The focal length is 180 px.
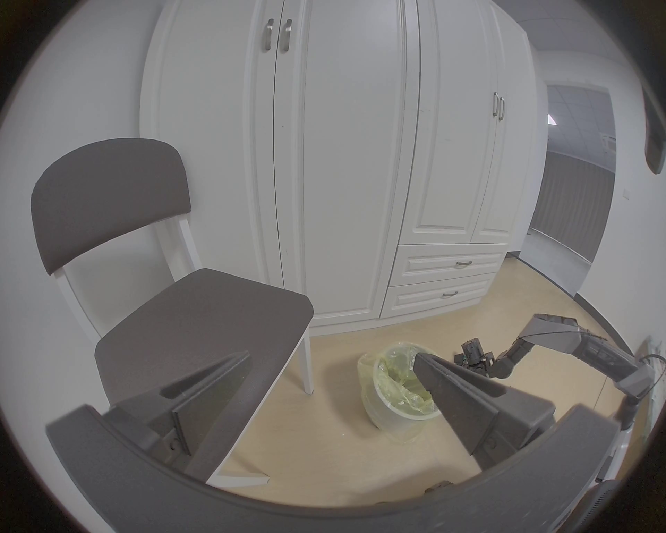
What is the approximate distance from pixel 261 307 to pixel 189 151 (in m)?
0.440

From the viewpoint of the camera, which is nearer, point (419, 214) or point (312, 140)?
point (312, 140)

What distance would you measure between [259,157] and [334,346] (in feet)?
2.462

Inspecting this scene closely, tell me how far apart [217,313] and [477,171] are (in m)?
0.922

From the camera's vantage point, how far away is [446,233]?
24.95 inches

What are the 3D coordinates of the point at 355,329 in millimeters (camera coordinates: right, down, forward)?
(111, 296, 825)

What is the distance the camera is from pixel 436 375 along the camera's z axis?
65 millimetres

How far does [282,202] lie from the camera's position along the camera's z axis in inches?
18.31

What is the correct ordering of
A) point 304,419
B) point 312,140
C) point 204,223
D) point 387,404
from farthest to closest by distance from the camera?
point 304,419 > point 204,223 > point 312,140 > point 387,404

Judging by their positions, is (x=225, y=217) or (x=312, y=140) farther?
(x=225, y=217)

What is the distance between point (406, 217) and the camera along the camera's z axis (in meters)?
0.565

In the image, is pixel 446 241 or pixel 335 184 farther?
pixel 446 241

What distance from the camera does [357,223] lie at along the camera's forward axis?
1.781 feet

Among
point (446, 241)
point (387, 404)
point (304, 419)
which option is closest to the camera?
point (387, 404)

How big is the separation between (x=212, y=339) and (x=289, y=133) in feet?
1.572

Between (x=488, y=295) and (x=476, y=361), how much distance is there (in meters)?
0.837

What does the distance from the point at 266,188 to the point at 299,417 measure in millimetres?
709

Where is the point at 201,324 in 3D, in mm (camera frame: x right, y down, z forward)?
(-237, 104, 274)

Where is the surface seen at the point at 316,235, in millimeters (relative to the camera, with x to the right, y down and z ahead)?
(-48, -96, 536)

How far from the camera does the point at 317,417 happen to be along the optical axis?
1.597ft

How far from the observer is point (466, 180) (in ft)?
1.745

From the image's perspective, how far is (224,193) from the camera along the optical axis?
1.366ft

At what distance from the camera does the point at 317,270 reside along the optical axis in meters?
0.600
